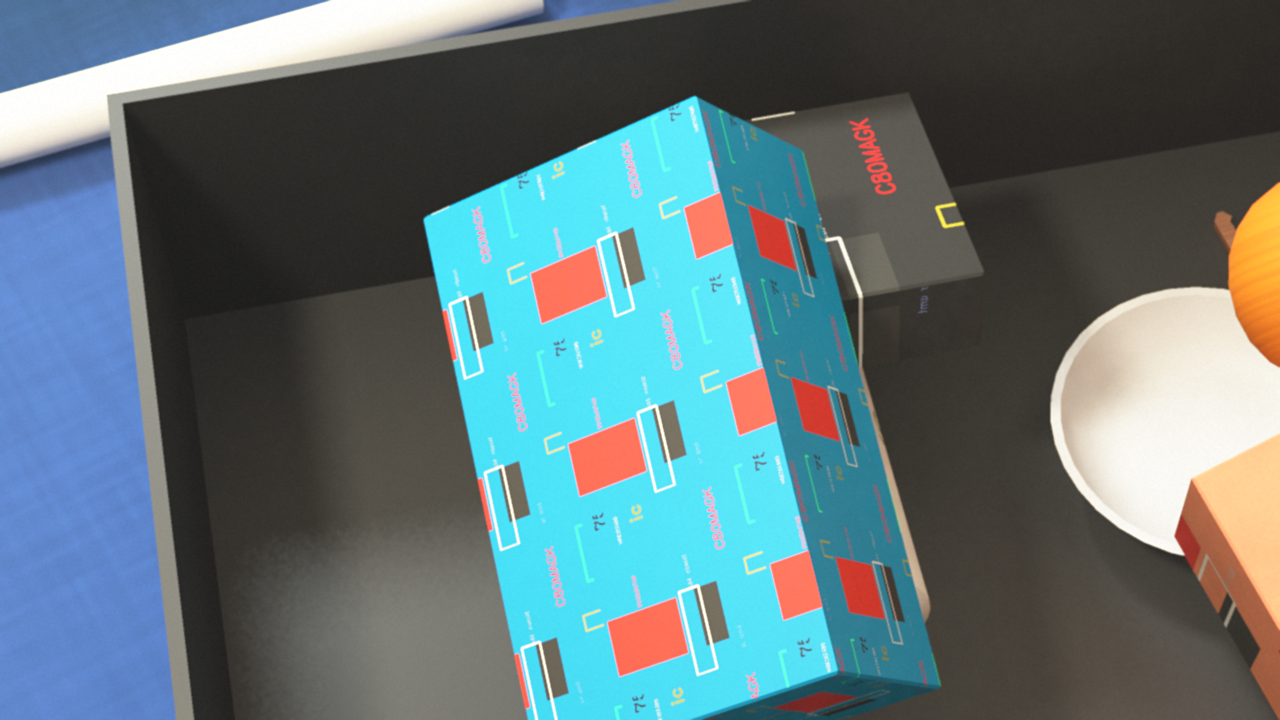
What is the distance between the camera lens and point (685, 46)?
0.847 meters

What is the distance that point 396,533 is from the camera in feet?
2.851

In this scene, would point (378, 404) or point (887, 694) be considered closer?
point (887, 694)

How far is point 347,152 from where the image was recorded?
858mm

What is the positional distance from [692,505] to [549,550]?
46 millimetres

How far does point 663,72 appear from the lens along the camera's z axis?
2.808ft

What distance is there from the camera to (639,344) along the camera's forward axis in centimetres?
73.3

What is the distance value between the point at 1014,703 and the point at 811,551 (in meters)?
0.161

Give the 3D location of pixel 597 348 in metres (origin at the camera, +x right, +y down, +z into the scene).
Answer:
(-0.012, -0.003, 0.740)

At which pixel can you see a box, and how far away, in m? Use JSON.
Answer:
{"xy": [676, 434], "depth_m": 0.723}

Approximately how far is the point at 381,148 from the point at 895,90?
16.9 cm

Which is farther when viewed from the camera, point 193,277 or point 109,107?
point 193,277

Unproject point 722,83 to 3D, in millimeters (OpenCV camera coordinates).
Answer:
(26, -88, 866)

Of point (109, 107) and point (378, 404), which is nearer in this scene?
point (109, 107)

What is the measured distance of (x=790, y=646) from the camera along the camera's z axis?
2.280 ft

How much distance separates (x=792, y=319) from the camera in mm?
741

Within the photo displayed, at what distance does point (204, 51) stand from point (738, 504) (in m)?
0.333

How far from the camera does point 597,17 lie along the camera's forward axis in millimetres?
832
